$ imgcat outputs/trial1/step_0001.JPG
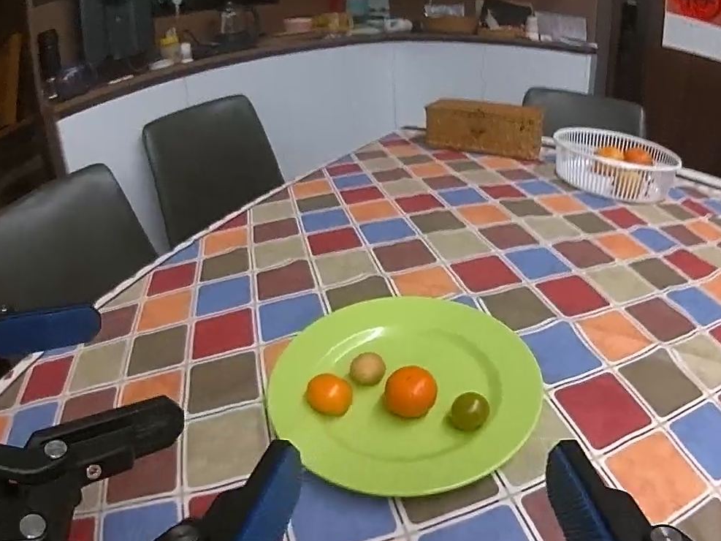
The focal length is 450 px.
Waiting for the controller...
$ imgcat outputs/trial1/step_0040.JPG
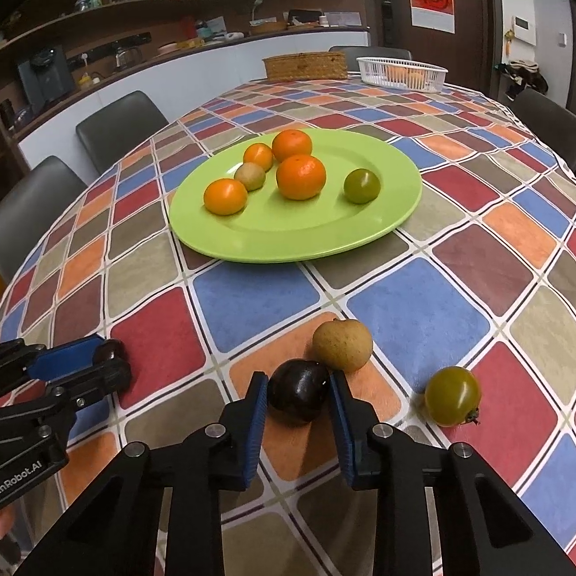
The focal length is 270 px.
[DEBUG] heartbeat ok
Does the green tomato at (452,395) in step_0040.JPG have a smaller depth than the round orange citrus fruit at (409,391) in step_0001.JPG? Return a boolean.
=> True
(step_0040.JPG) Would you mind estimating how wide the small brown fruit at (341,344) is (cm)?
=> About 2.8 centimetres.
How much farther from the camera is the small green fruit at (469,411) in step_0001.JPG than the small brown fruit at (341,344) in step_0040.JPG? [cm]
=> 20.3 centimetres.
